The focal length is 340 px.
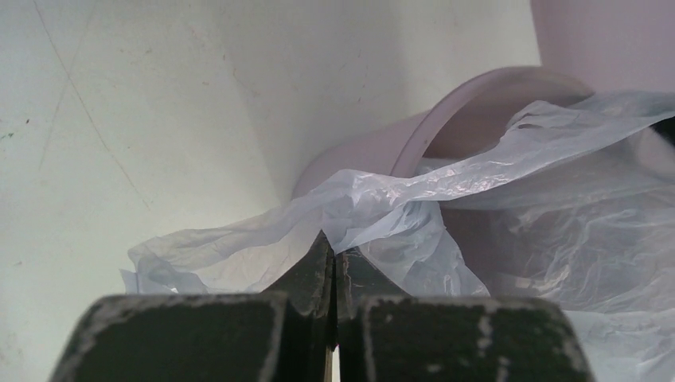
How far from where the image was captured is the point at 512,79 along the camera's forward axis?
205 mm

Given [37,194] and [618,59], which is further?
[618,59]

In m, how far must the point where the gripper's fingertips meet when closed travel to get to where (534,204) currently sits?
0.20

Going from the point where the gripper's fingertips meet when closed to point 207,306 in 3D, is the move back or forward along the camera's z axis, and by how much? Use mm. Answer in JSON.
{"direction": "back", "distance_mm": 117}

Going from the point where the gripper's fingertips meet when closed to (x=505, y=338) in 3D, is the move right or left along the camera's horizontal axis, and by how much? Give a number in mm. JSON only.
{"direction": "right", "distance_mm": 16}

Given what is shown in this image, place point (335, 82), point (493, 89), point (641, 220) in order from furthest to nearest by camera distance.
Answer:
point (335, 82) → point (641, 220) → point (493, 89)

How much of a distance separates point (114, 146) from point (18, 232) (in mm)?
117

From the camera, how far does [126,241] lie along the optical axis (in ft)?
1.19

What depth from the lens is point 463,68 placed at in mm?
526

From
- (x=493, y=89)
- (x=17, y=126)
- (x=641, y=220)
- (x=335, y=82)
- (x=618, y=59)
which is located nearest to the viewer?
(x=493, y=89)

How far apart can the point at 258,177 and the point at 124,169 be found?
14.0cm

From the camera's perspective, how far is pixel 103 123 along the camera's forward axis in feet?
1.14

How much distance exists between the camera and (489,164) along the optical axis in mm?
153

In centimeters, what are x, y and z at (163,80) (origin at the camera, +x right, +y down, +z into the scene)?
(-19.0, -12.0, 36.7)

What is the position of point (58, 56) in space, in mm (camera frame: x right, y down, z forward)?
(-274, -133, 330)

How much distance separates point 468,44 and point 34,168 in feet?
1.88

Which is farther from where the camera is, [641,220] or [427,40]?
[427,40]

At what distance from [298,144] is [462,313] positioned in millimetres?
410

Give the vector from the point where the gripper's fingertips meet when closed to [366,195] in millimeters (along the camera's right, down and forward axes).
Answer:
(13, -16, -1)

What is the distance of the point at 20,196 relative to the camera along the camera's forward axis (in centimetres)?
32.5

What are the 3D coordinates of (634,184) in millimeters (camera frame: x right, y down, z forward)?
(218, -6, 250)

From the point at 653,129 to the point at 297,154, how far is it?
333mm

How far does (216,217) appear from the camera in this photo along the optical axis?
0.40 metres

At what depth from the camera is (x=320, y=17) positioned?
0.43 metres

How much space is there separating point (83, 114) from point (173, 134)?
0.274 ft

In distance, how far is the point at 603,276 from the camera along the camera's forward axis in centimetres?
25.2

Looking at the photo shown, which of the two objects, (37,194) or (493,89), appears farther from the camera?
(37,194)
